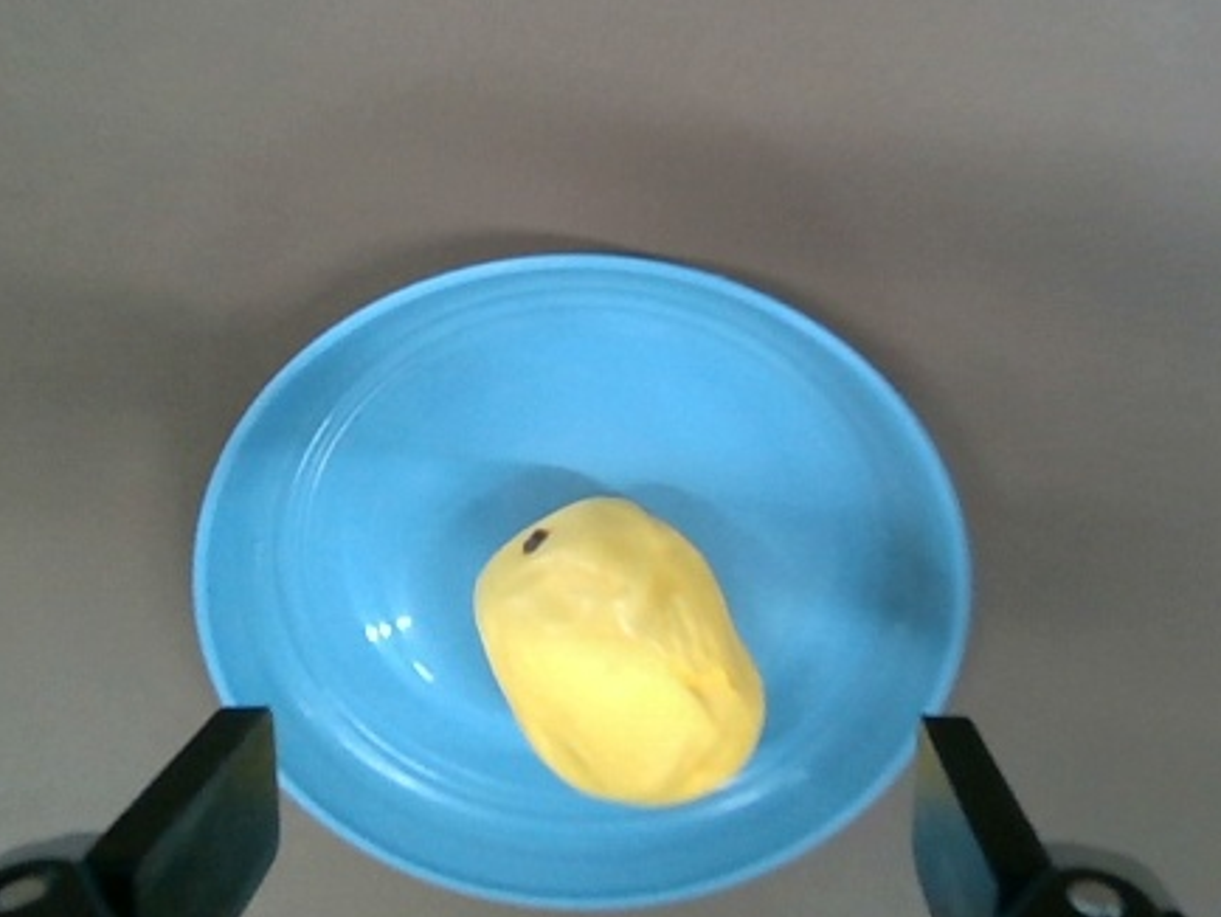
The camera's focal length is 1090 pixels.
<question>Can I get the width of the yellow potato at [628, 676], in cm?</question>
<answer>5.8 centimeters</answer>
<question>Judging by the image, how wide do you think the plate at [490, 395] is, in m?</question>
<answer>Best guess: 0.196 meters.</answer>
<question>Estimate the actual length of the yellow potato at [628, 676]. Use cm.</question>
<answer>It's 8.2 centimeters long.</answer>
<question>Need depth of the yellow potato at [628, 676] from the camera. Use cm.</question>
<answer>25.6 centimeters from the camera.</answer>
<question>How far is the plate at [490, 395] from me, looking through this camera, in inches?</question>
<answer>Approximately 11.0 inches.</answer>
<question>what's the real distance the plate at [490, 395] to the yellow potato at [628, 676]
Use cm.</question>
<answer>7.8 centimeters or so.</answer>
